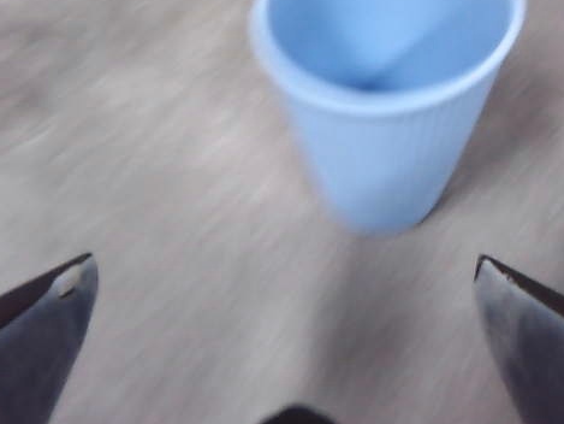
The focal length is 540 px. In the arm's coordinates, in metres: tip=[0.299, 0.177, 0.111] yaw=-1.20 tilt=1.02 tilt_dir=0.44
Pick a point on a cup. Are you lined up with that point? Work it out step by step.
Cup: pixel (390, 70)
Where the gripper would land if lowered straight down: (312, 381)
Error right in the picture ~ 0.038 m
Error up in the picture ~ 0.106 m
Picture right, in the arm's axes = (cos(yaw), sin(yaw)) = (cos(-1.20), sin(-1.20)) = (0.362, -0.932)
Picture up, in the arm's axes = (-sin(yaw), cos(yaw)) = (0.932, 0.362)
Move = error right * picture right + error up * picture up = 0.038 * (0.362, -0.932) + 0.106 * (0.932, 0.362) = (0.113, 0.003) m
Target = tip + move = (0.299, 0.177) + (0.113, 0.003) = (0.412, 0.180) m
Distance to move = sqrt(0.113**2 + 0.003**2) = 0.113 m
Lined up (within 0.02 m)? 0.113 >= 0.02, so no
